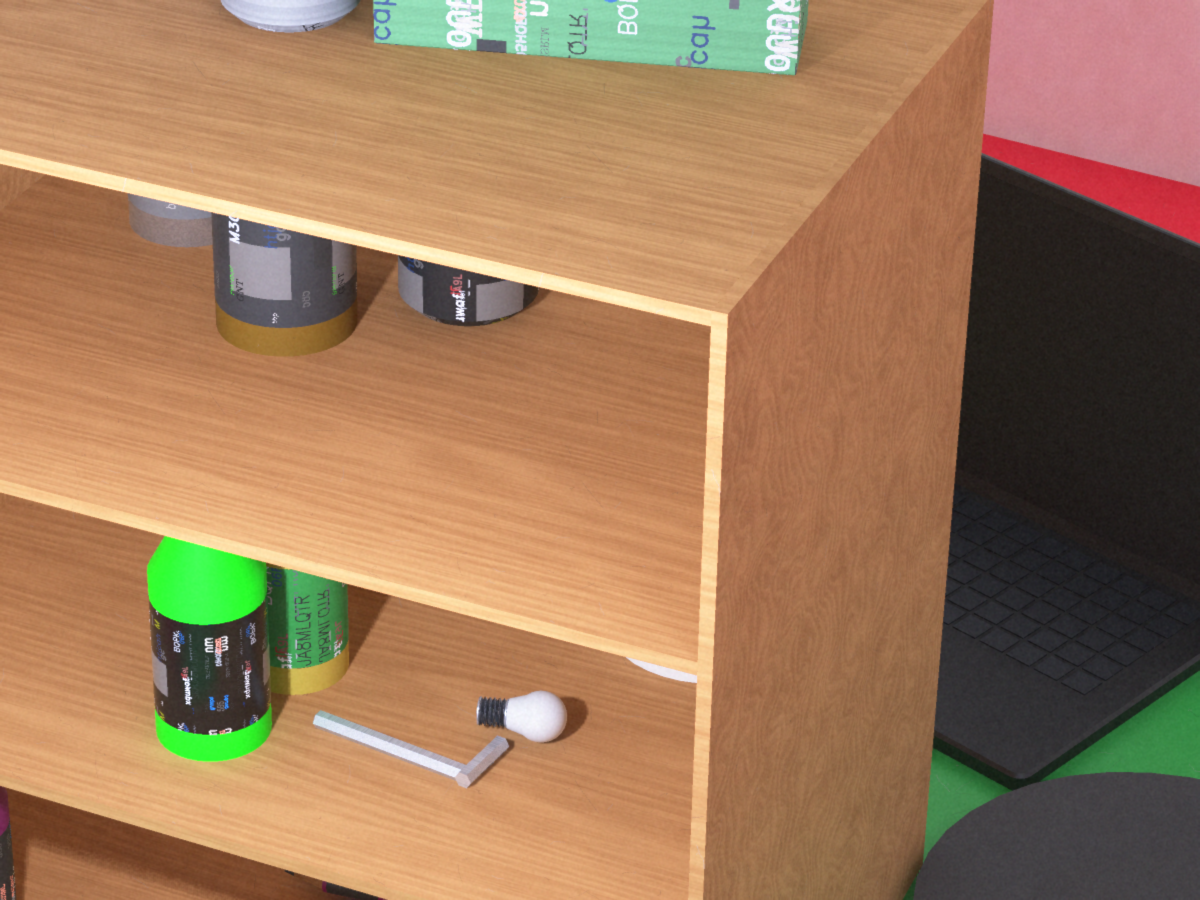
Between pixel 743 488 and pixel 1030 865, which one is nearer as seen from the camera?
pixel 743 488

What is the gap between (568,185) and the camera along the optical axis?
145.3cm

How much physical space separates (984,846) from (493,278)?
0.425 m

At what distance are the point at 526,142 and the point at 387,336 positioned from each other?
21.0 centimetres

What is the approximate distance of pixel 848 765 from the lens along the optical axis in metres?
1.686

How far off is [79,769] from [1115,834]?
55.7 cm

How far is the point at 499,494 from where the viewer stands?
1.556 metres

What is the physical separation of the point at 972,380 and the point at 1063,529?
4.17 inches

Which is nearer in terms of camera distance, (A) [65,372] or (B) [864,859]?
(A) [65,372]

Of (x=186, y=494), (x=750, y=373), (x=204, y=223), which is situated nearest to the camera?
(x=750, y=373)

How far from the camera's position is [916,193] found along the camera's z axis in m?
1.572

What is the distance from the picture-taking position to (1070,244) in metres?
2.104

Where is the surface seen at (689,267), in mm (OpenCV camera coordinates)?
(34, -70, 1397)

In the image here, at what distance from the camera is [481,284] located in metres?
1.661

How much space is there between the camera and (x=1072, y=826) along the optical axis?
1886 mm

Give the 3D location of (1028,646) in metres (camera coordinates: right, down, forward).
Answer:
(0.237, 0.109, 2.020)

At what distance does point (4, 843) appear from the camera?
1.751m
